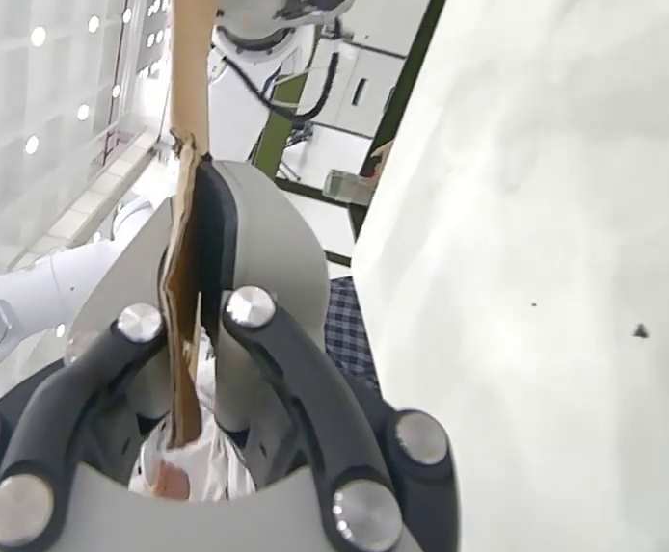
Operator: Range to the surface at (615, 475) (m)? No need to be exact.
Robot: 0.26 m
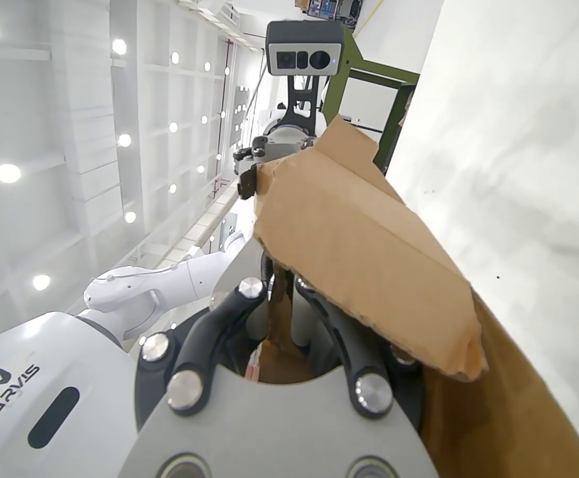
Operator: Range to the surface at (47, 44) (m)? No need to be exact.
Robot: 2.64 m
